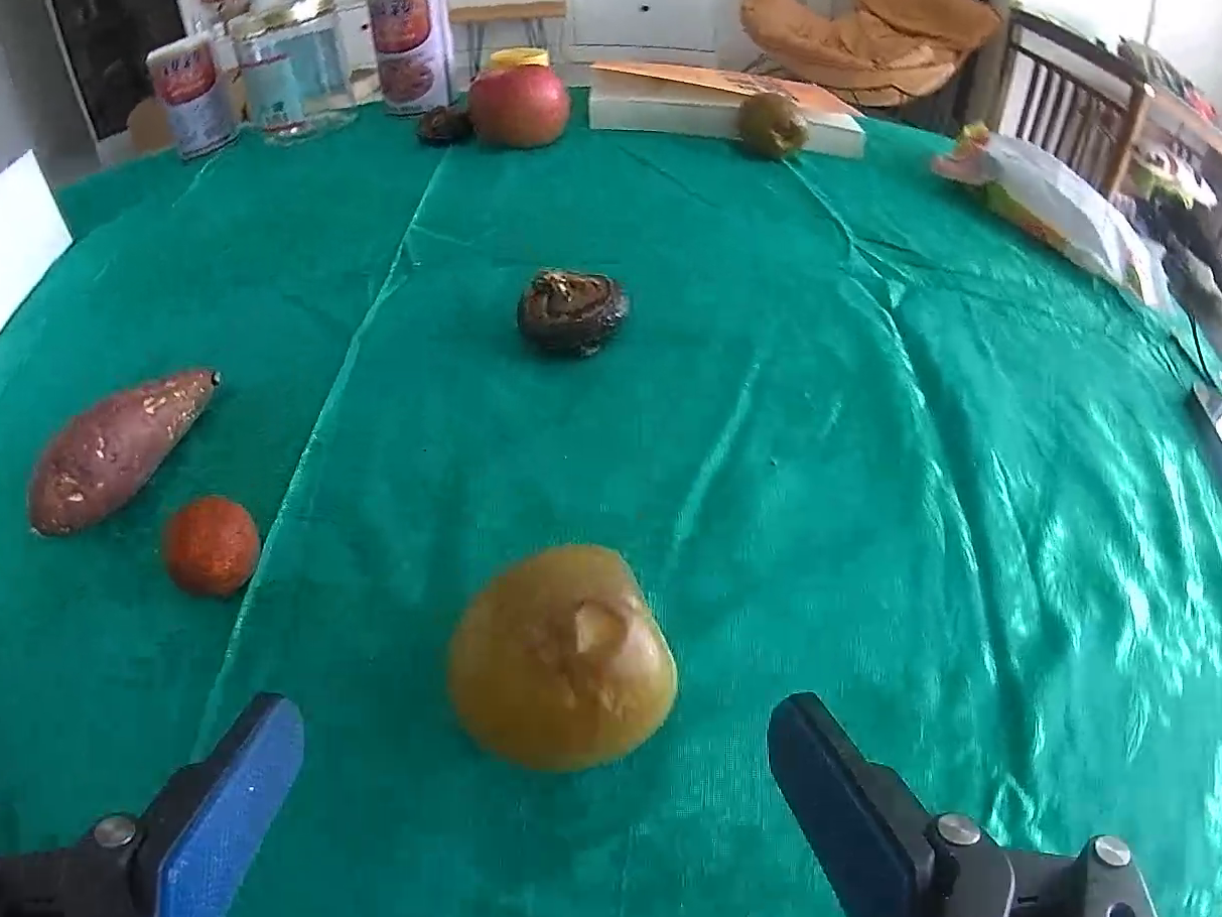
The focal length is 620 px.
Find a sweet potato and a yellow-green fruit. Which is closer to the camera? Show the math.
Sweet potato: pixel (106, 455), depth ≈ 18.3 cm
Yellow-green fruit: pixel (564, 678), depth ≈ 11.8 cm
Comparison: 11.8 < 18.3
Answer: yellow-green fruit
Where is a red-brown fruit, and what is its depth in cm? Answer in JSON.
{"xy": [212, 541], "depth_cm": 16.5}
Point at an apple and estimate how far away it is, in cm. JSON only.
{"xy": [520, 105], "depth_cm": 32.5}
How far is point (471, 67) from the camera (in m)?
2.095
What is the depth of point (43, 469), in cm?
17.6
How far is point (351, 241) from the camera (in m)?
0.299
